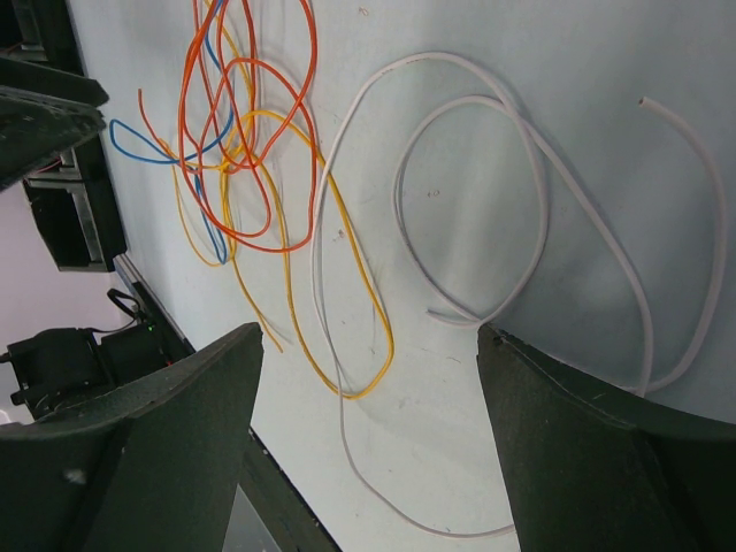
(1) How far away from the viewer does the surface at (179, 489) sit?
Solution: Approximately 8.6 centimeters
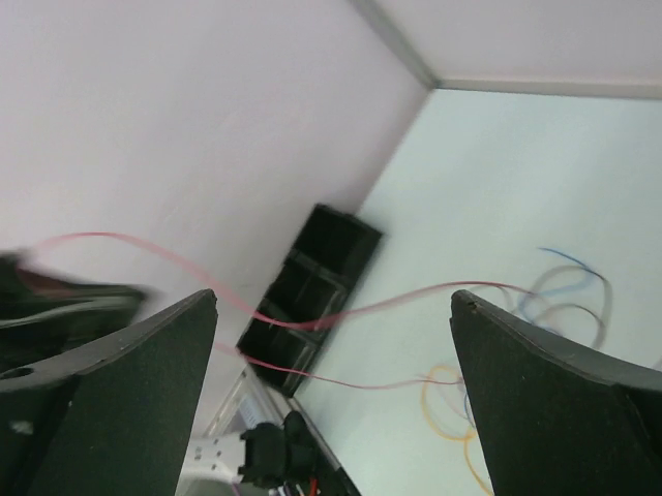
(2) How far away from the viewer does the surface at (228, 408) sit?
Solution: Approximately 93.5 centimeters
